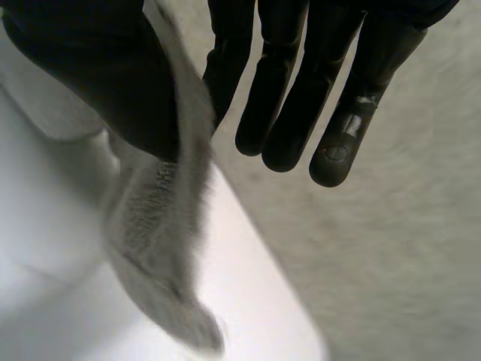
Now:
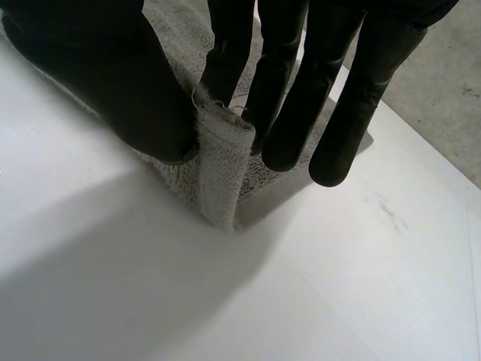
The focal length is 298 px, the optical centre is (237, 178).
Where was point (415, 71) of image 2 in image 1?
[281, 214]
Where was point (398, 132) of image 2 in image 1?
[254, 264]
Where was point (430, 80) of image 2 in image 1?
[290, 224]
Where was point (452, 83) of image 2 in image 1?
[303, 232]
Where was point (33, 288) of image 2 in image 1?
out of view
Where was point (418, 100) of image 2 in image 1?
[280, 237]
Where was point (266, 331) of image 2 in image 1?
out of view
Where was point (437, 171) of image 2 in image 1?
[274, 304]
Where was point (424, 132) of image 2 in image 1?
[280, 263]
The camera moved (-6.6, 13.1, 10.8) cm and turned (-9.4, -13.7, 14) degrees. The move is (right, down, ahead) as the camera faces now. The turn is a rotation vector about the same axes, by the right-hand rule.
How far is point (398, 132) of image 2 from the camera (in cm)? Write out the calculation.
In image 1: (254, 264)
Lens distortion: small
Without the rotation = (254, 264) rotated by (9.4, 13.7, -14) degrees = (341, 201)
Shift in y = 201 - 132 = 69 px
Pixels from centre = 201 - 178 = 23 px
Depth = (focal length * move down - pixels from centre * move ahead) / shift = (298 * 13.1 - 23 * 10.8) / 69 = (3903.8 - 248.4) / 69 = 3655.4 / 69 = 53.0 cm
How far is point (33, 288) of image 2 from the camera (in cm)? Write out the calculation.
In image 1: out of view, so can't triangulate
Estimated depth: about 11.3 cm
